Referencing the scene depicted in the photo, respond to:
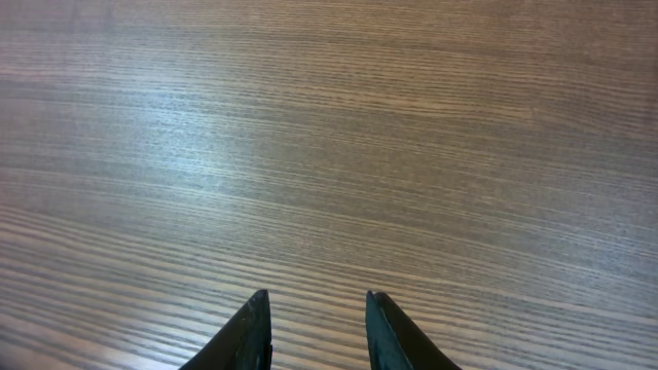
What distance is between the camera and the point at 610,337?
217mm

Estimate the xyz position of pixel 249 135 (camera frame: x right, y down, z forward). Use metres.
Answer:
(-0.062, -0.040, 0.272)

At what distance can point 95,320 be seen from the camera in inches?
10.98

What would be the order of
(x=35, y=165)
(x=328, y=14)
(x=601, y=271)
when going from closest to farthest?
(x=601, y=271), (x=328, y=14), (x=35, y=165)

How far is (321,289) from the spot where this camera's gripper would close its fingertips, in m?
0.162

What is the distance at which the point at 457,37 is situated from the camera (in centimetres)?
25.2

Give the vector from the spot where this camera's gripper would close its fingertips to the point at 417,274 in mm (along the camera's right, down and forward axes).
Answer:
(67, 31, 146)

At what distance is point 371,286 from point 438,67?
6.76 inches

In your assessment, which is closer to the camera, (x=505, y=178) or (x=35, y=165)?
(x=505, y=178)

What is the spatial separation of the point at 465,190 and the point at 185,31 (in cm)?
26.8

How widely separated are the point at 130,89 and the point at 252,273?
19.6 centimetres

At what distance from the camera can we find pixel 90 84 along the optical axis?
11.86 inches

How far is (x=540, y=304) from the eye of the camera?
0.226 m

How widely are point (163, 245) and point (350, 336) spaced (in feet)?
0.547

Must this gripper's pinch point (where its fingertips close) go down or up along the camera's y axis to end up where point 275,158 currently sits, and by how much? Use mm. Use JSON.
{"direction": "up", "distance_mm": 55}

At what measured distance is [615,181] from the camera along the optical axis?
8.87 inches

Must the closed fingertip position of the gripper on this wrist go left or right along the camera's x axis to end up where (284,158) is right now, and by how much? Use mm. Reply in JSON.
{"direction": "left", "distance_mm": 33}

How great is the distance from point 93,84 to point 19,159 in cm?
10.0

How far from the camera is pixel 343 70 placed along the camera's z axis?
0.865 ft

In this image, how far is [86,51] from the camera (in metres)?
0.306

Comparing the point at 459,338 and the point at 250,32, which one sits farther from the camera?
the point at 250,32

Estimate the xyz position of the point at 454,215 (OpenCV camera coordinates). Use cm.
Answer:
(9.3, 2.3, 24.0)

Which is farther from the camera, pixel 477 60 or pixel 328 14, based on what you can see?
pixel 328 14

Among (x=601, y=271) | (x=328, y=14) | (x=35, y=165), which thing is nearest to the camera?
(x=601, y=271)

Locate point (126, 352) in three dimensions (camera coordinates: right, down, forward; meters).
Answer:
(-0.164, 0.138, 0.272)

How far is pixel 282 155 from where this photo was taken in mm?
265

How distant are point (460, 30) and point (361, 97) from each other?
9.0 centimetres
